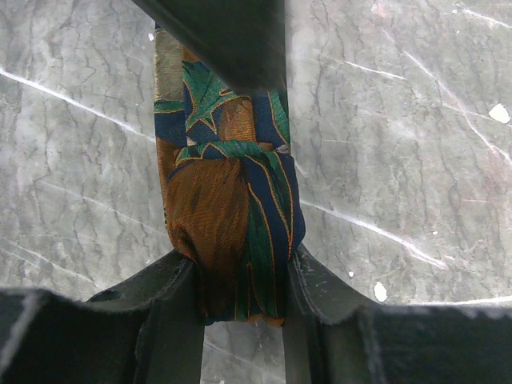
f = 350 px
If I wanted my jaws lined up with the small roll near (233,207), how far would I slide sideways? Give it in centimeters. 0.4 centimetres to the left.
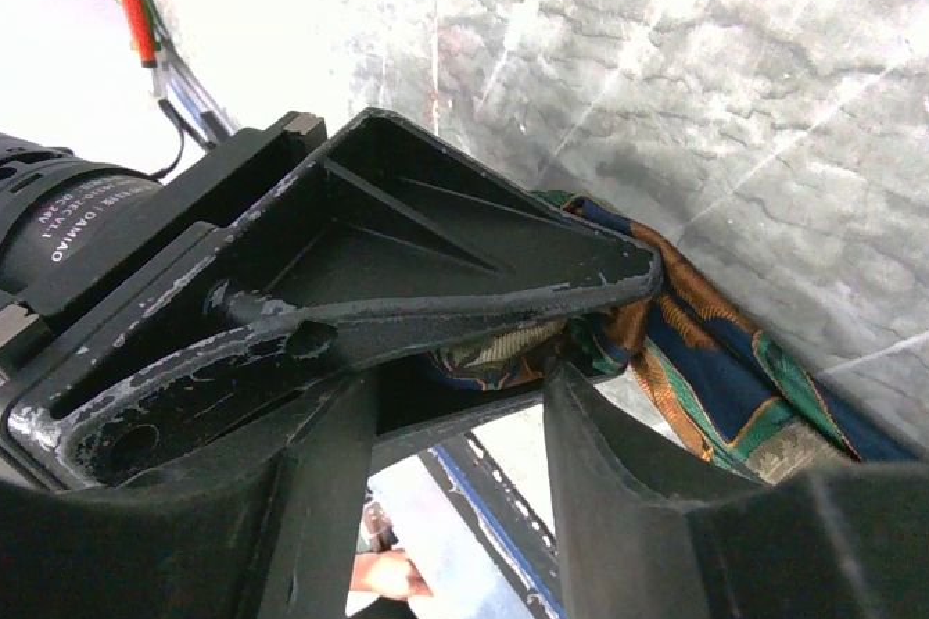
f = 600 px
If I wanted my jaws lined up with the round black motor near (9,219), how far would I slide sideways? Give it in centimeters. 10.3 centimetres to the left.
